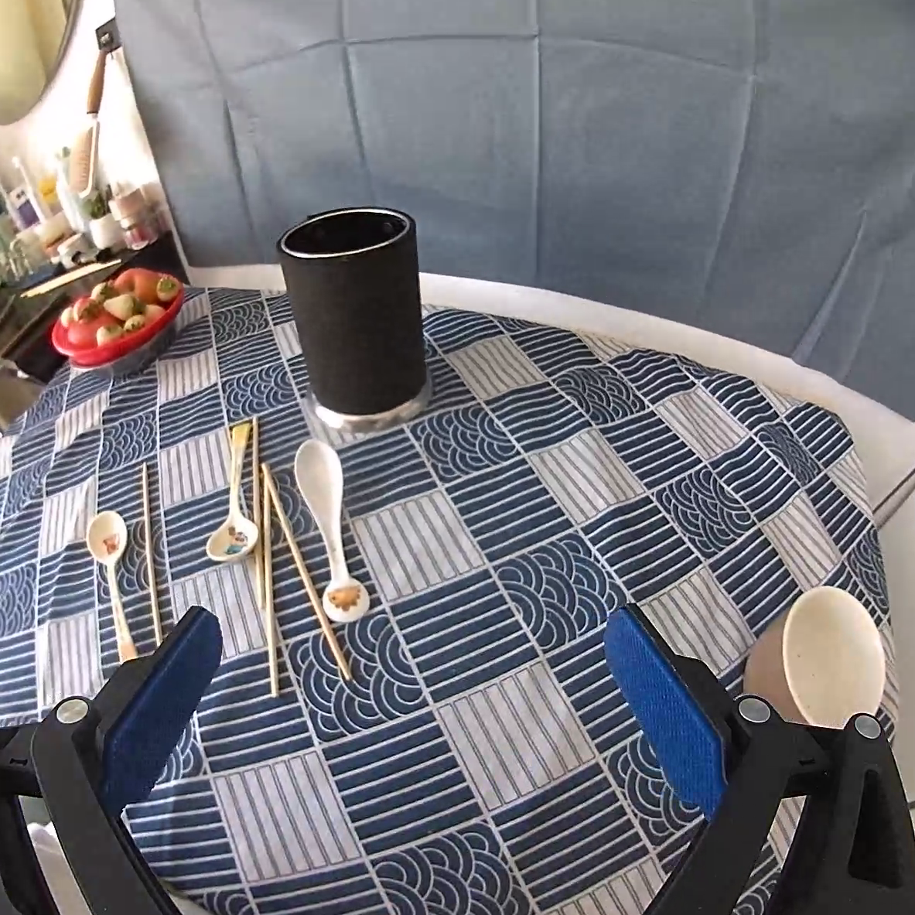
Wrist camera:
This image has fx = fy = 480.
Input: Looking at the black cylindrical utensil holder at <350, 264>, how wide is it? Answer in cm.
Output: 9.5 cm
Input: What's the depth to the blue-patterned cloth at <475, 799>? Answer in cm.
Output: 22.0 cm
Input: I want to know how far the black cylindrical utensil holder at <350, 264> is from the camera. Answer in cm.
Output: 29.5 cm
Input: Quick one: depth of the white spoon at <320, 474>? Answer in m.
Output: 0.355 m
